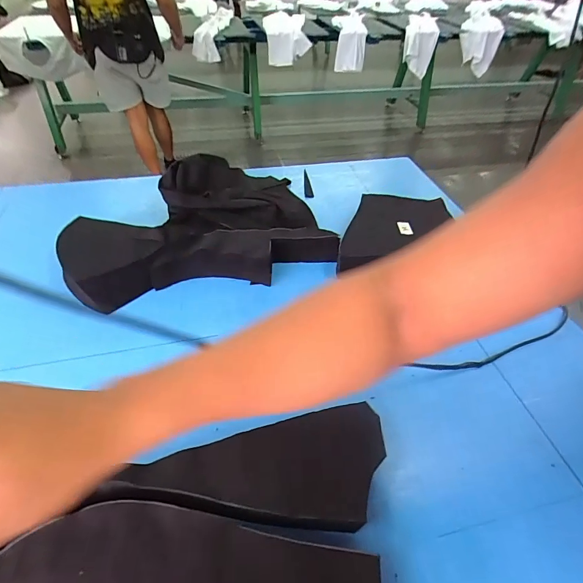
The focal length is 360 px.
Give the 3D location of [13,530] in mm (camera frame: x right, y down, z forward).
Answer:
(-144, 124, 188)

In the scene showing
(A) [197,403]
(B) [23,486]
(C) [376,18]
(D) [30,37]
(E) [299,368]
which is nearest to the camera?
(B) [23,486]

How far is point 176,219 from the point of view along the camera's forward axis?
0.786 m

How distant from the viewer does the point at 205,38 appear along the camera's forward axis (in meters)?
2.043

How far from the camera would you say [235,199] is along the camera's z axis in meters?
0.792

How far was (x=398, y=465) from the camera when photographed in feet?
1.549

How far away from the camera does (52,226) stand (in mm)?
873

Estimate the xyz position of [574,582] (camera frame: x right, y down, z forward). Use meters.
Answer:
(0.312, 0.321, 0.399)

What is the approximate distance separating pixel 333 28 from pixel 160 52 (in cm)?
108.4

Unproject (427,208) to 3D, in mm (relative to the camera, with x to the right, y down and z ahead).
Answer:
(301, -185, 803)

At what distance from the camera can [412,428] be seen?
503mm

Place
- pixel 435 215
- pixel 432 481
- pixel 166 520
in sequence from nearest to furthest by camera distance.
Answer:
pixel 166 520, pixel 432 481, pixel 435 215

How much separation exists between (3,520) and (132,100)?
89.69 inches

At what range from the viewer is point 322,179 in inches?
38.27

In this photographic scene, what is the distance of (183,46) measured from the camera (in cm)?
241.0

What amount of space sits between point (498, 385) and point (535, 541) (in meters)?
0.200

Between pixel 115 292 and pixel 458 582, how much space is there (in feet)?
2.085

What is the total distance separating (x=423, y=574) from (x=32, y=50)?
273.0 centimetres

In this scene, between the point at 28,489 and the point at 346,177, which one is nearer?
the point at 28,489

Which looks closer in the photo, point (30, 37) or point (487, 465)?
point (487, 465)

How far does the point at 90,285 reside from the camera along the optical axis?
62.3cm

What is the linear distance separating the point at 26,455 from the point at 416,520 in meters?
0.421

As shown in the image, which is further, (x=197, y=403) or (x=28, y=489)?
(x=197, y=403)
